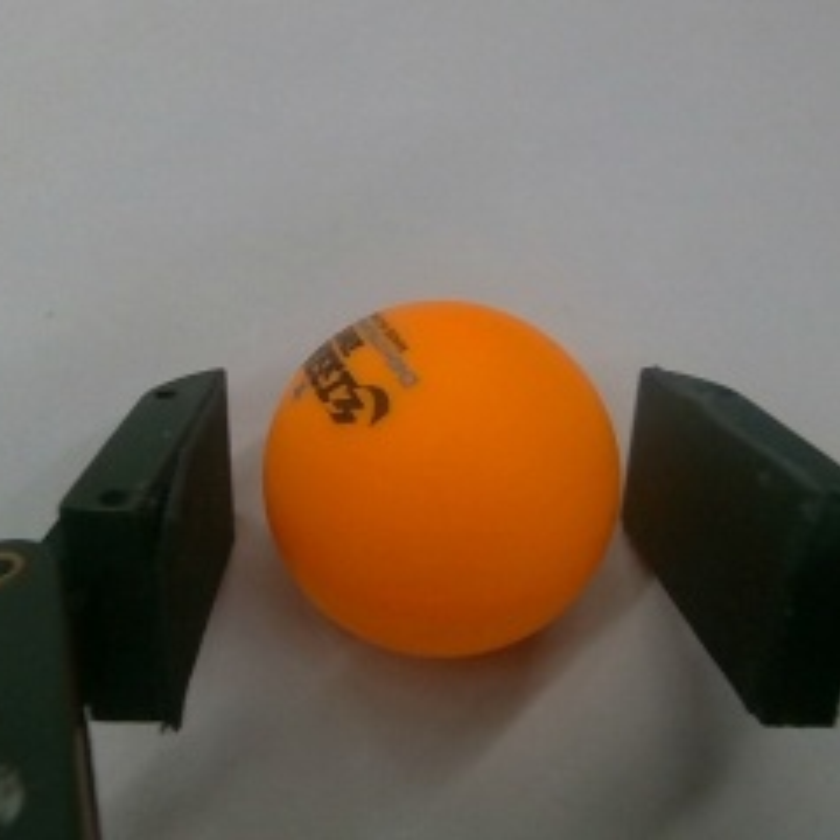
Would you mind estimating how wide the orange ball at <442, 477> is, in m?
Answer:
0.036 metres
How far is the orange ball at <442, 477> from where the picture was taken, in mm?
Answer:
72 millimetres
